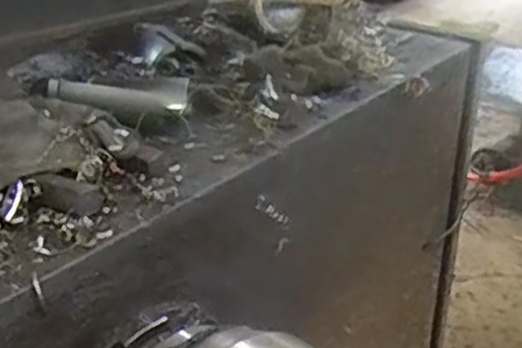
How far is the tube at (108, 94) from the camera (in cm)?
60.8
